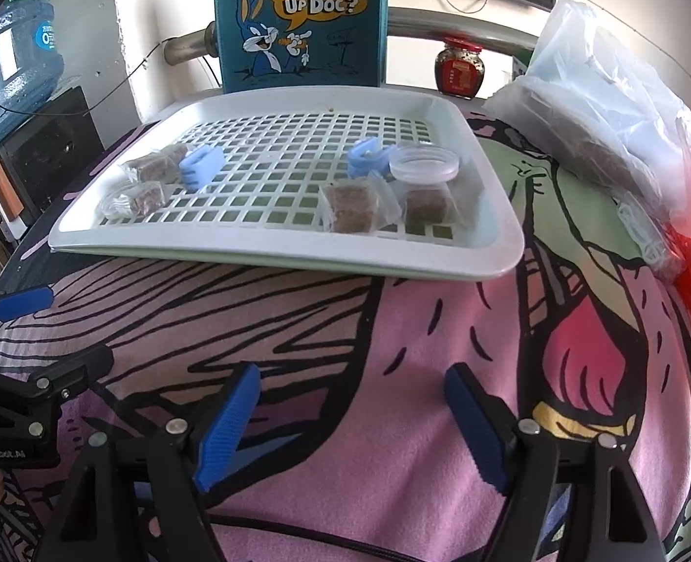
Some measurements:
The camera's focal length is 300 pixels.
Prompt: Give an estimate of the distance between the lidded round container at pixel (423, 164) and the red jar at pixel (459, 70).
(A) 0.358 m (B) 0.095 m (C) 0.049 m (D) 0.184 m
Response: A

Prompt: Of point (130, 95) and point (481, 349), which is a longer way from the camera?
(A) point (481, 349) (B) point (130, 95)
Response: B

Prompt: Could you estimate how far point (560, 328) is from the camera?
(A) 0.211 m (B) 0.128 m
Response: B

Prompt: does the red jar at pixel (459, 70) sit closer to the lens than the lidded round container at pixel (423, 164) does
(A) Yes (B) No
Response: B

Prompt: depth check: point (187, 109) beyond point (353, 296)?
(A) Yes (B) No
Response: A

